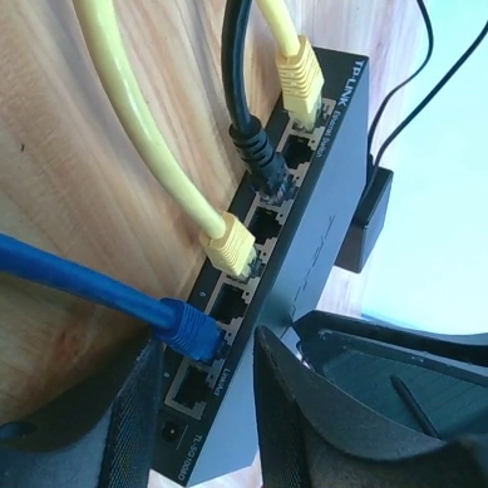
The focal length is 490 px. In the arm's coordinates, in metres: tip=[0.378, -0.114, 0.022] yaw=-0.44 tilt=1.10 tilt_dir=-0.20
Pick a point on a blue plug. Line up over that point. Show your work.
Blue plug: pixel (191, 331)
Going straight down, the gripper lands at: (205, 341)
Error right in the image: about -0.010 m
Error up in the image: about 0.013 m
Image right, in the arm's axes = (cos(yaw), sin(yaw)) = (cos(-0.44), sin(-0.44)) = (0.905, -0.426)
Image up, in the arm's axes = (-sin(yaw), cos(yaw)) = (0.426, 0.905)
Move = error right * image right + error up * image up = -0.010 * (0.905, -0.426) + 0.013 * (0.426, 0.905) = (-0.004, 0.016) m
New position = tip + move = (0.378, -0.114) + (-0.004, 0.016) = (0.374, -0.098) m
Distance to move = sqrt((-0.004)^2 + 0.016^2) = 0.016 m
Lined up to begin with (within 0.02 m)? 0.016 < 0.02, so yes
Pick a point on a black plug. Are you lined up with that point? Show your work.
Black plug: pixel (257, 158)
Going straight down, the gripper lands at: (205, 341)
Error right in the image: about 0.032 m
Error up in the image: about 0.048 m
Image right, in the arm's axes = (cos(yaw), sin(yaw)) = (cos(-0.44), sin(-0.44)) = (0.905, -0.426)
Image up, in the arm's axes = (-sin(yaw), cos(yaw)) = (0.426, 0.905)
Move = error right * image right + error up * image up = 0.032 * (0.905, -0.426) + 0.048 * (0.426, 0.905) = (0.049, 0.030) m
New position = tip + move = (0.378, -0.114) + (0.049, 0.030) = (0.427, -0.084) m
Distance to move = sqrt(0.049^2 + 0.030^2) = 0.057 m
Lined up (within 0.02 m)? 0.057 >= 0.02, so no
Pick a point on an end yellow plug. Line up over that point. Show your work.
End yellow plug: pixel (301, 77)
Going straight down, the gripper lands at: (205, 341)
Error right in the image: about 0.055 m
Error up in the image: about 0.066 m
Image right, in the arm's axes = (cos(yaw), sin(yaw)) = (cos(-0.44), sin(-0.44)) = (0.905, -0.426)
Image up, in the arm's axes = (-sin(yaw), cos(yaw)) = (0.426, 0.905)
Move = error right * image right + error up * image up = 0.055 * (0.905, -0.426) + 0.066 * (0.426, 0.905) = (0.078, 0.036) m
New position = tip + move = (0.378, -0.114) + (0.078, 0.036) = (0.456, -0.078) m
Distance to move = sqrt(0.078^2 + 0.036^2) = 0.086 m
Lined up to begin with (within 0.02 m)? 0.086 >= 0.02, so no
